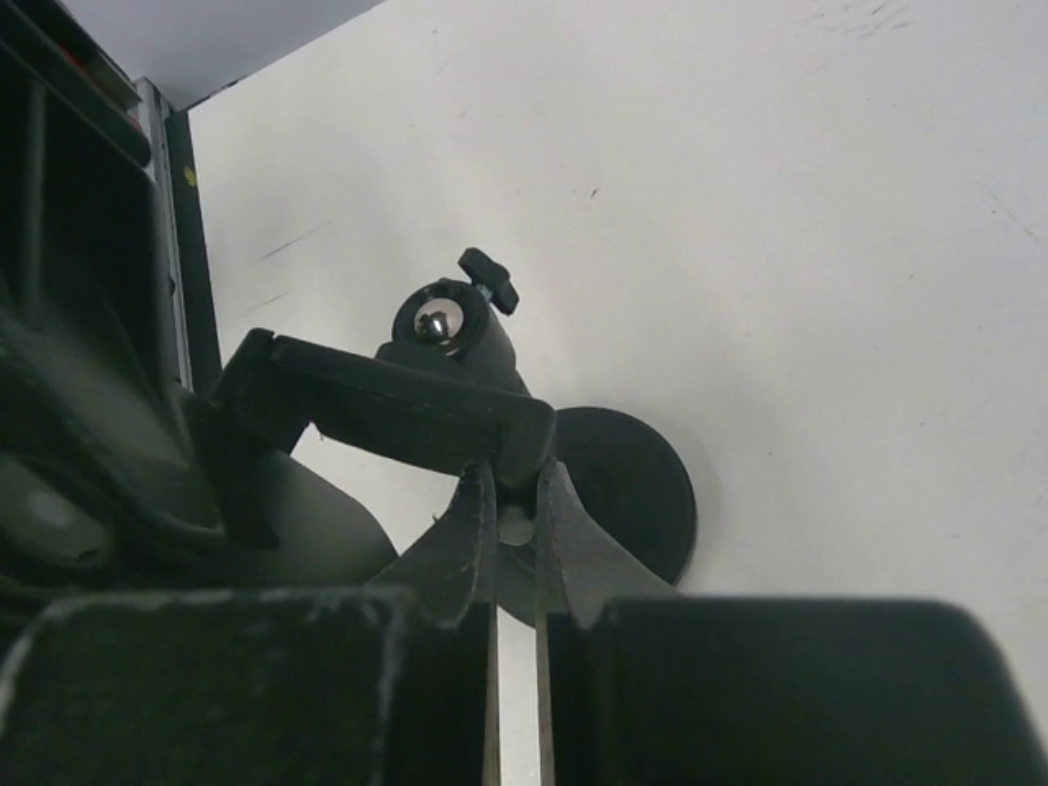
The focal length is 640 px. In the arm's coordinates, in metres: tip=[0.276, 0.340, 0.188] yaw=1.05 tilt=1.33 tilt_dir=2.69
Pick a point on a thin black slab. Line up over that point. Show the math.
Thin black slab: at (395, 402)
Where the gripper would land: (520, 477)
Error right in the image ≈ -0.022 m
Error up in the image ≈ 0.012 m
Image right, in the arm's axes = (cos(yaw), sin(yaw)) = (cos(1.05), sin(1.05)) = (0.498, 0.867)
Image up, in the arm's axes = (-sin(yaw), cos(yaw)) = (-0.867, 0.498)
Move = error right · image right + error up · image up = -0.022 · (0.498, 0.867) + 0.012 · (-0.867, 0.498) = (-0.021, -0.013) m
Goal = tip + move = (0.276, 0.340) + (-0.021, -0.013) = (0.255, 0.327) m
Length of the move = √((-0.021)² + (-0.013)²) = 0.025 m
Lined up before the move (within 0.02 m)? 0.025 ≥ 0.02, so no
